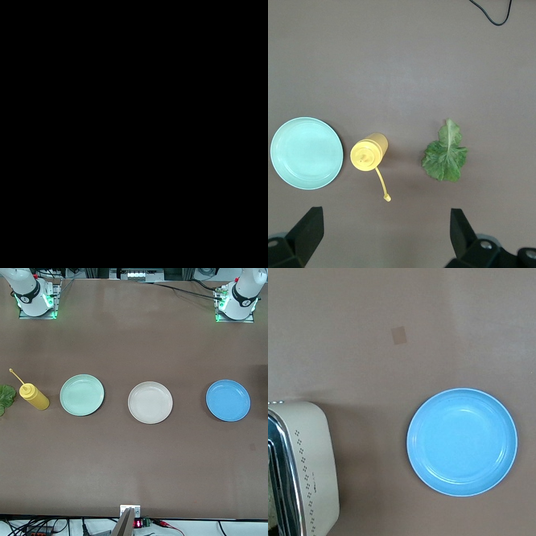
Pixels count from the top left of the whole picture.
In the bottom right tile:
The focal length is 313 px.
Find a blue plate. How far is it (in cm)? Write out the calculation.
Position in the image: (463, 442)
Endpoints: (406, 442), (518, 442)
Apparent size = 518 - 406 = 112 px
True size: about 20.2 cm
Depth = focal length * true size / apparent size = 313 * 20.2 / 112 = 56.5 cm
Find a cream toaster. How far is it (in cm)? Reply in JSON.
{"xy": [310, 466], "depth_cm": 46.9}
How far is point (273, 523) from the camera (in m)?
0.447
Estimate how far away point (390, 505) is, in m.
0.607
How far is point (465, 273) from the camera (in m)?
0.549
